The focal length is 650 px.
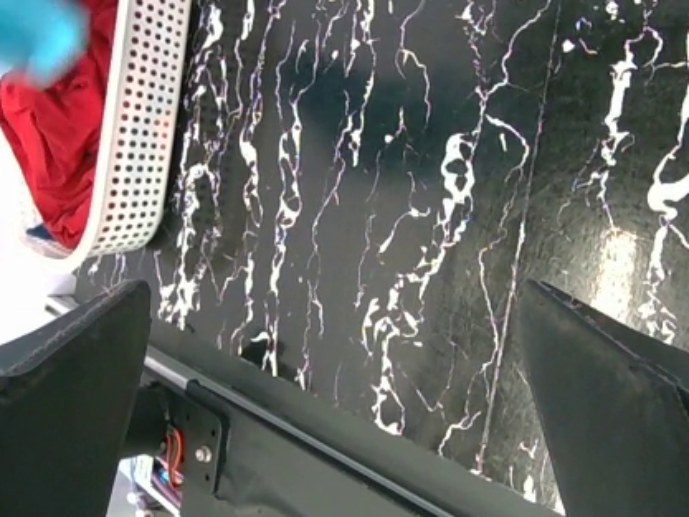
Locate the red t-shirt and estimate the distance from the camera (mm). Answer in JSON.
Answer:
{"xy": [60, 106], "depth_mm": 605}

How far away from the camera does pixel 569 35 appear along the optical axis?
0.358 metres

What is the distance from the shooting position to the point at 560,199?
1.184 feet

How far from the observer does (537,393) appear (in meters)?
0.140

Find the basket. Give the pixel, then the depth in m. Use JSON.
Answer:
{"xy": [142, 90], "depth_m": 0.582}

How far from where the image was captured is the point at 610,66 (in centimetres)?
34.2

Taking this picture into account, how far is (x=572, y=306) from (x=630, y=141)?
0.807 feet

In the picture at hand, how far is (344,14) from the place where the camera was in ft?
1.580

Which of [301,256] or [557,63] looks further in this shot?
[301,256]

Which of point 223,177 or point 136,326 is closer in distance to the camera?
point 136,326

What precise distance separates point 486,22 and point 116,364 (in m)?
0.343

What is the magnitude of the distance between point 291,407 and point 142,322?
387 millimetres

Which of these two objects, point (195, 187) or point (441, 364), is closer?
point (441, 364)

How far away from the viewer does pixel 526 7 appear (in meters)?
0.376

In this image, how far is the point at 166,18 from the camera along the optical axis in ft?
1.942

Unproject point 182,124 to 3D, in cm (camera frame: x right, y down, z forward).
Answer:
(-16.0, -13.2, 63.0)

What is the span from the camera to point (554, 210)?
364 millimetres

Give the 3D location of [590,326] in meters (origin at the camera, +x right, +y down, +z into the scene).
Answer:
(0.042, 0.012, 0.113)

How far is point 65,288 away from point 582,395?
83.0cm
